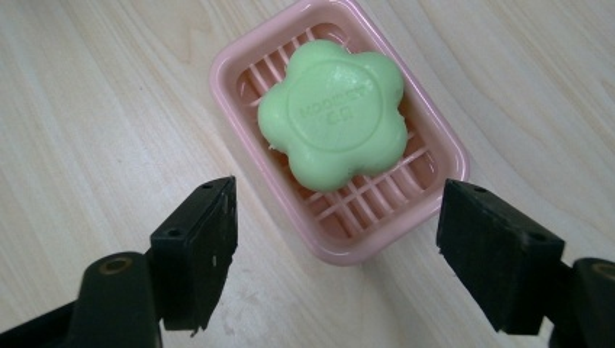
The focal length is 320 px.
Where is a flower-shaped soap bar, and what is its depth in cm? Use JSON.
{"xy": [329, 118], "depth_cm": 12.8}
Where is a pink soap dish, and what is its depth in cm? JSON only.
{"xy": [351, 221], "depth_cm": 15.6}
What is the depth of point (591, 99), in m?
0.17
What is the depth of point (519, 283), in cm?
6.5
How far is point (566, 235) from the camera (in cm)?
16.5
